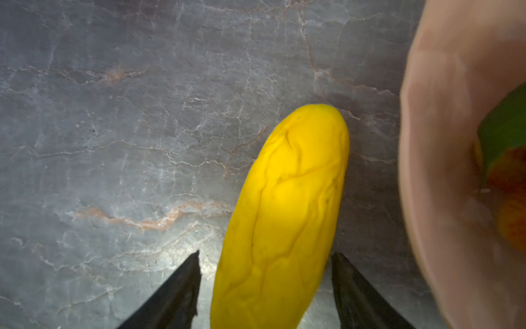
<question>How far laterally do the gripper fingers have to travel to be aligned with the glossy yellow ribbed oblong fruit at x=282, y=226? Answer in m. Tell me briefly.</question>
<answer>That's 0.008 meters to the right.</answer>
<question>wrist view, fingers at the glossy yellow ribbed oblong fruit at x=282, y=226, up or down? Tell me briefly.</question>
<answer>The gripper should go up.</answer>
